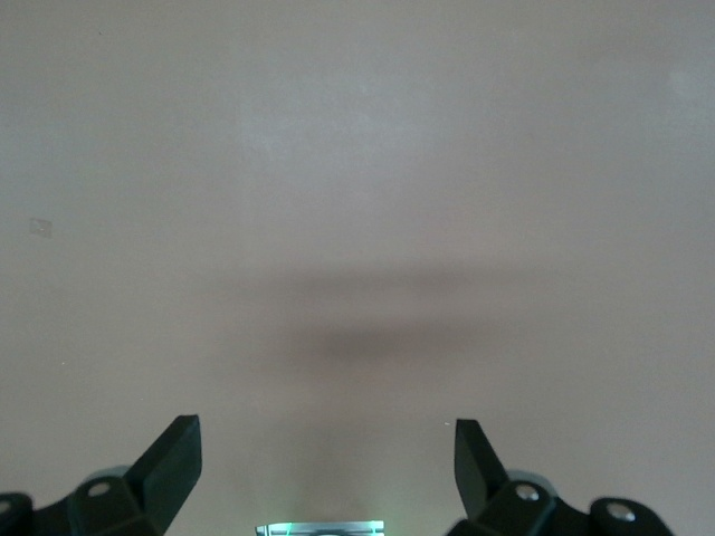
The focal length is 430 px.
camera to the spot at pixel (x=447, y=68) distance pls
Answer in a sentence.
Seen from the camera, the spot at pixel (x=447, y=68) lies at a depth of 53.9 cm.
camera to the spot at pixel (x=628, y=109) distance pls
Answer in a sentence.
Seen from the camera, the spot at pixel (x=628, y=109) lies at a depth of 54.9 cm.
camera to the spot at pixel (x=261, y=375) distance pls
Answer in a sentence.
Seen from the camera, the spot at pixel (x=261, y=375) lies at a depth of 61.8 cm.
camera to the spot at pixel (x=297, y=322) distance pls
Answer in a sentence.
Seen from the camera, the spot at pixel (x=297, y=322) lies at a depth of 60.3 cm.
